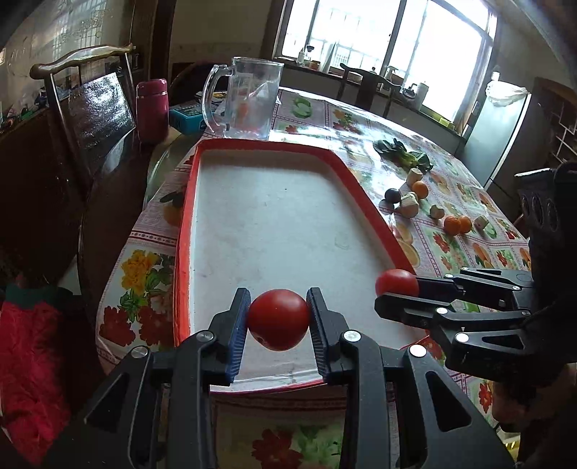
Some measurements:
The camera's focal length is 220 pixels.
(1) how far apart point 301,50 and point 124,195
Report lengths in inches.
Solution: 67.6 in.
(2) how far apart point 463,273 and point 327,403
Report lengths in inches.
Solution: 6.0 in.
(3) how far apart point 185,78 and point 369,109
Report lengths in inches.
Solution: 56.9 in.
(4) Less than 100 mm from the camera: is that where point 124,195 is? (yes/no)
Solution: No.
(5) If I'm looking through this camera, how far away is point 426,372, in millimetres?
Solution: 51 mm.
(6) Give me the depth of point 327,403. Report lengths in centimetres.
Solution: 12.3 cm.
